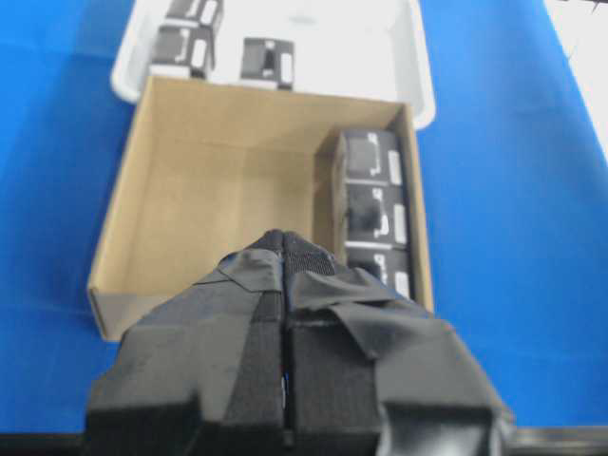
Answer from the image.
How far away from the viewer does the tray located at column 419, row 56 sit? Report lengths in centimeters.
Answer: Depth: 63.1 cm.
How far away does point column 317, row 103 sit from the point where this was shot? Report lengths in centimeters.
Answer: It's roughly 52.3 cm from the lens.
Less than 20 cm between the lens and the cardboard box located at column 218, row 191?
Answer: no
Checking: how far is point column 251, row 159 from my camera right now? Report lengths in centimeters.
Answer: About 56.0 cm.
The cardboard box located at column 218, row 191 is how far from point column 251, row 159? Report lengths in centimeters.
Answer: I get 4.9 cm.
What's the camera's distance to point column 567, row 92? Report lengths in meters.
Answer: Roughly 0.678 m from the viewpoint.
